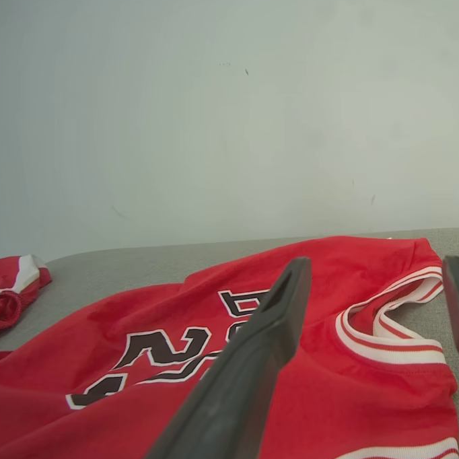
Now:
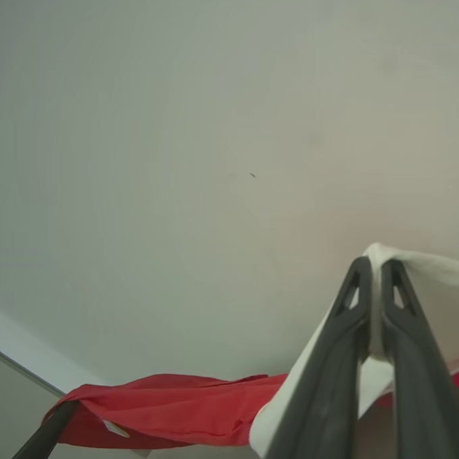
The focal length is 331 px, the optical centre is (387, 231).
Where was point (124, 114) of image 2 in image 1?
[215, 15]
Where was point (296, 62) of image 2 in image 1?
[359, 35]
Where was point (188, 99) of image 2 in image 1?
[271, 26]
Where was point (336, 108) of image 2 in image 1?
[372, 76]
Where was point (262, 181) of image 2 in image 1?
[295, 106]
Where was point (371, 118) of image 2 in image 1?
[393, 91]
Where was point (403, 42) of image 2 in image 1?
[431, 52]
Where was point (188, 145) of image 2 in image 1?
[252, 58]
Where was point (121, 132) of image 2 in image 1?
[204, 27]
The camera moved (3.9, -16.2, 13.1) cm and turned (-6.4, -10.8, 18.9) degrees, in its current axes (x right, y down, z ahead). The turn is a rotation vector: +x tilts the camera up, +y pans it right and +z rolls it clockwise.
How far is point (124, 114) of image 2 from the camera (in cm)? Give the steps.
In image 1: (215, 15)
Lens distortion: too large to triangulate
Depth by eye ≈ 38.7 cm
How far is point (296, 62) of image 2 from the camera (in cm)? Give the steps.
In image 1: (359, 35)
Lens distortion: small
With the camera's turn undone = (359, 35) rotated by (6.4, 10.8, -18.9) degrees = (349, -3)
Shift in y = -3 - 62 = -65 px
Pixels from centre = -3 - 231 = -234 px
Depth = (focal length · move down - pixels from centre · move ahead) / shift = (331 · (-16.2) - (-234) · 13.1) / (-65) = (-5362.2 - (-3065.4)) / (-65) = -2296.8 / (-65) = 35.3 cm
